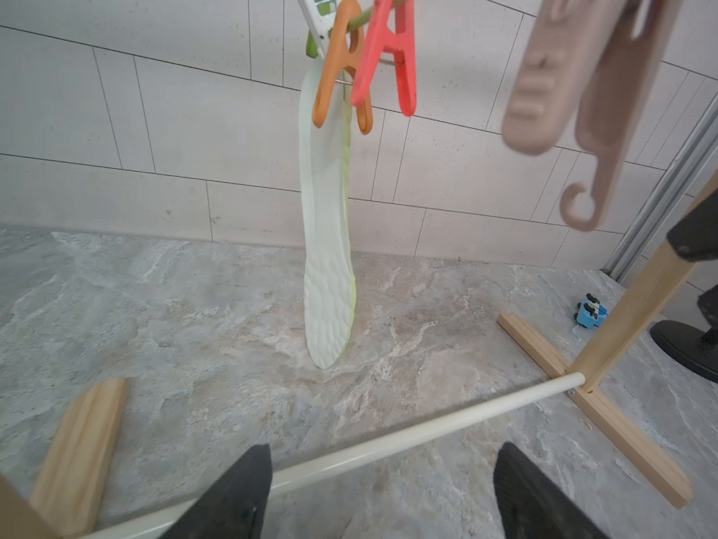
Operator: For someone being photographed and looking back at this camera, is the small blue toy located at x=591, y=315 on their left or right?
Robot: left
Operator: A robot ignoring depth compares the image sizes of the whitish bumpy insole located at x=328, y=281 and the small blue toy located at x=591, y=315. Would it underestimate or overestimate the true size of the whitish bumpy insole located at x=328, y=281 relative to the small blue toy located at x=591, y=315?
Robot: overestimate
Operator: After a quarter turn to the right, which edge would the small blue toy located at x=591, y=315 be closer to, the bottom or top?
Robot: bottom
